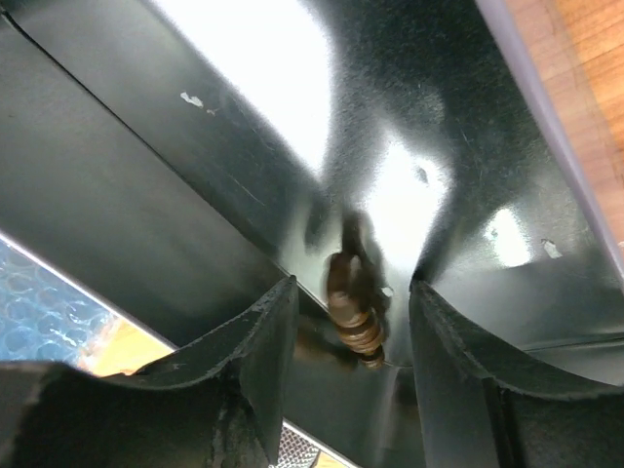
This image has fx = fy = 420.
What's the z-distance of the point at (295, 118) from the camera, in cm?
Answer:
Around 11.4 cm.
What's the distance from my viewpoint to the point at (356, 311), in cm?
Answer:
Around 14.3 cm.
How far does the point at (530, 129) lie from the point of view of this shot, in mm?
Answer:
Around 92 mm.
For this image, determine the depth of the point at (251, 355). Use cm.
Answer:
Around 8.4 cm.
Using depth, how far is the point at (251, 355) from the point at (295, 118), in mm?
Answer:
Around 62 mm.
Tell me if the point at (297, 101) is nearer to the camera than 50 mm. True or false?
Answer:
False.
